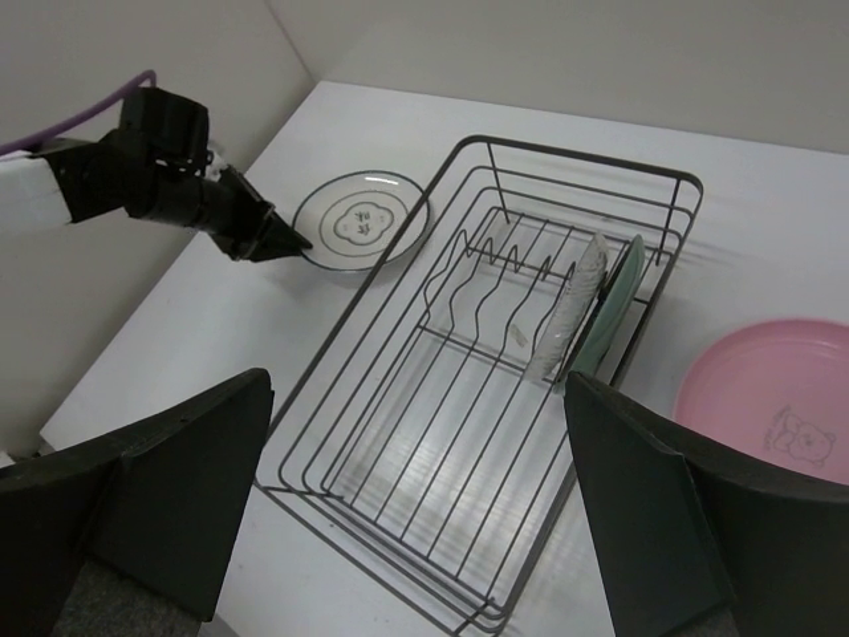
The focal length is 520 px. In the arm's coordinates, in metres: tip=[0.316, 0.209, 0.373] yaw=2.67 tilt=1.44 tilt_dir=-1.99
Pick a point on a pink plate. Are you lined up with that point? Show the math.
Pink plate: at (764, 392)
Spot straight below the gripper: (569, 551)
Error right in the image ≈ 0.179 m
Error up in the image ≈ 0.116 m
Image right, in the arm's axes = (cos(yaw), sin(yaw)) = (cos(2.67), sin(2.67)) = (-0.891, 0.454)
Image up, in the arm's axes = (-sin(yaw), cos(yaw)) = (-0.454, -0.891)
Move = error right × image right + error up × image up = 0.179 × (-0.891, 0.454) + 0.116 × (-0.454, -0.891) = (-0.212, -0.022) m
Target = tip + move = (0.316, 0.209) + (-0.212, -0.022) = (0.104, 0.187) m
Length of the move = √((-0.212)² + (-0.022)²) = 0.213 m
Lined up (within 0.02 m)? 0.213 ≥ 0.02, so no
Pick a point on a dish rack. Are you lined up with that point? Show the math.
Dish rack: at (414, 450)
Spot straight below the gripper: (569, 551)
Error right in the image ≈ -0.138 m
Error up in the image ≈ 0.096 m
Image right, in the arm's axes = (cos(yaw), sin(yaw)) = (cos(2.67), sin(2.67)) = (-0.891, 0.454)
Image up, in the arm's axes = (-sin(yaw), cos(yaw)) = (-0.454, -0.891)
Move = error right × image right + error up × image up = -0.138 × (-0.891, 0.454) + 0.096 × (-0.454, -0.891) = (0.079, -0.148) m
Target = tip + move = (0.316, 0.209) + (0.079, -0.148) = (0.395, 0.061) m
Length of the move = √(0.079² + (-0.148)²) = 0.168 m
Lined up (within 0.02 m)? 0.168 ≥ 0.02, so no
